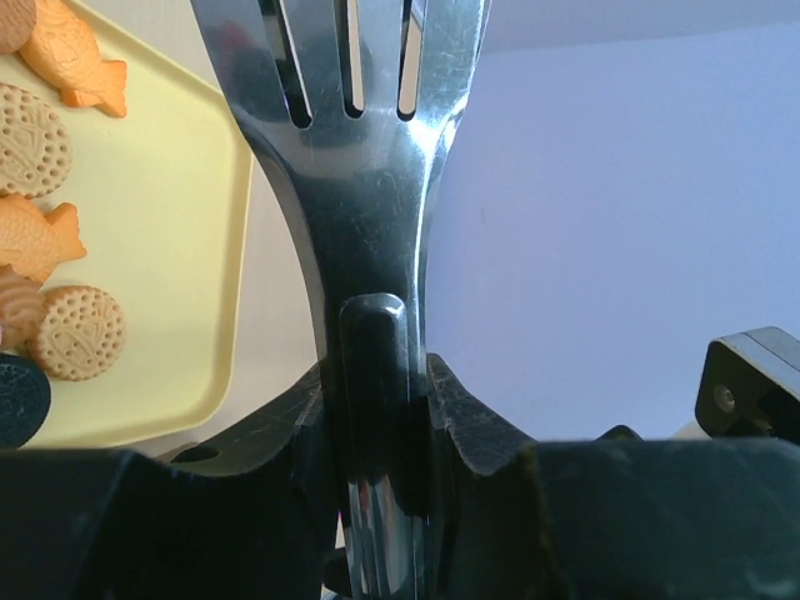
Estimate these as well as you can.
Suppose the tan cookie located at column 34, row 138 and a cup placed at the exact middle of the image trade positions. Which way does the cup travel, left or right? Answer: left
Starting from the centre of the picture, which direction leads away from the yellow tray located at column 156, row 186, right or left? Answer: right
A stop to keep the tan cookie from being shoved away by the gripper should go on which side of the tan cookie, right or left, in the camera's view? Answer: left
